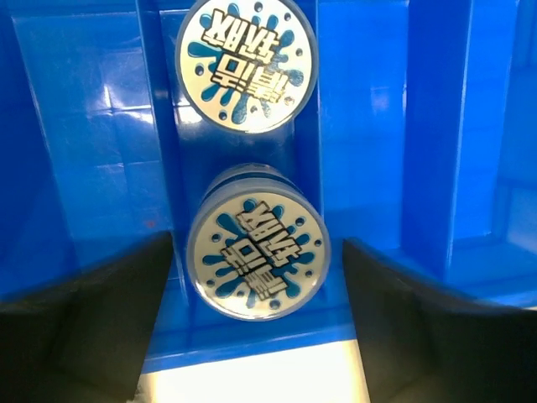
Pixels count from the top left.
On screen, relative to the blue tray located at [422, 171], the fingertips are lower.
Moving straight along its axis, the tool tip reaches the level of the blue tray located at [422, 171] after 0.08 m.
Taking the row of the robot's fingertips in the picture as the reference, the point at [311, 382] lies below it.
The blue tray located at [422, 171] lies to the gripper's right.
